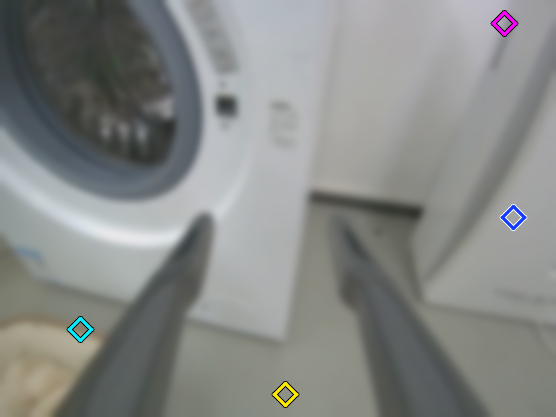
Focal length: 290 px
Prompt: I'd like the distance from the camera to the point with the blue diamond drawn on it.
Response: Approx. 48.3 centimetres.

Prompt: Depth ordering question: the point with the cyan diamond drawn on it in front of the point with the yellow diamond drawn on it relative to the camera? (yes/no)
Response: Yes.

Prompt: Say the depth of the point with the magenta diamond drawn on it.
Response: Approx. 46.6 centimetres.

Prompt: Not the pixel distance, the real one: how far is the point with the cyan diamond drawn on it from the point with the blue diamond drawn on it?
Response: Approx. 73.1 centimetres.

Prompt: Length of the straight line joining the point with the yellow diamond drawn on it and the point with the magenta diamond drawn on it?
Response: Approx. 74.7 centimetres.

